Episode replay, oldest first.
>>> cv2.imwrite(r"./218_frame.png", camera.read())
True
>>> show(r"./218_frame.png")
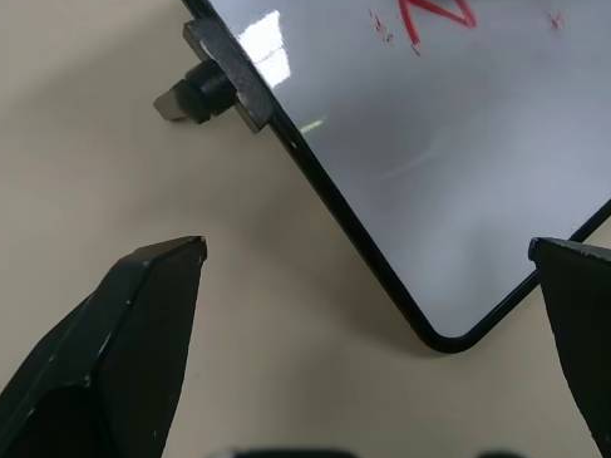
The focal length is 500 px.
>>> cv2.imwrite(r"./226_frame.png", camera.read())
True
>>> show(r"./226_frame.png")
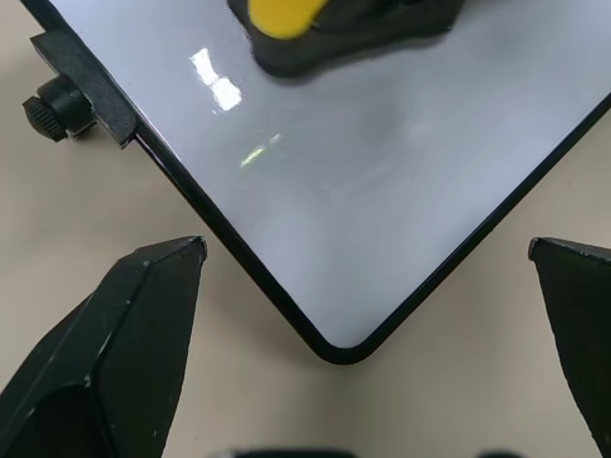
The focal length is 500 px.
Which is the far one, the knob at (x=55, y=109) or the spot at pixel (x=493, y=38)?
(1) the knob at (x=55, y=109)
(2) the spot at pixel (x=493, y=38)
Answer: 2
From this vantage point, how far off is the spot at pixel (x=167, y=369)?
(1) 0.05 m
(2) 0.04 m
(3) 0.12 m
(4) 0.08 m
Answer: 4
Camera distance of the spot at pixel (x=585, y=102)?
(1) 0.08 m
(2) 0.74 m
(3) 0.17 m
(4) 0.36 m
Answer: 3
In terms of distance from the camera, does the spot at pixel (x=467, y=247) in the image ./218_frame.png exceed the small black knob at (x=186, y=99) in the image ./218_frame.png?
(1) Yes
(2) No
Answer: 1
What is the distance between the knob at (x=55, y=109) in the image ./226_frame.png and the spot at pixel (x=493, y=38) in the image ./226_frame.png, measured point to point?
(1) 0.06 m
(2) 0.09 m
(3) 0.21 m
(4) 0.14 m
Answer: 4
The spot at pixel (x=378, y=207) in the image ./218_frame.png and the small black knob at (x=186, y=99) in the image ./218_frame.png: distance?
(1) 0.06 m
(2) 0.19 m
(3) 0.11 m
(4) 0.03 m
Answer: 1
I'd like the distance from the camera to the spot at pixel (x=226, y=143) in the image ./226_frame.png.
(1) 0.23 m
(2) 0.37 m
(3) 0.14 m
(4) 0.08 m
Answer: 3
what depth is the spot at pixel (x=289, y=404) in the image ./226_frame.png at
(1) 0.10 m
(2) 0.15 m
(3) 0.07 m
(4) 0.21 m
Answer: 2
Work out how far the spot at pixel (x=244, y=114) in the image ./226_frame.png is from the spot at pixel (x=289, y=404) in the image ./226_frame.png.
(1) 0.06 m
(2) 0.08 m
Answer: 2
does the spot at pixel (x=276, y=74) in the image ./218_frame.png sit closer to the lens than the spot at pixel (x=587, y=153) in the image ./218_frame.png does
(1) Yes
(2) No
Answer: 1
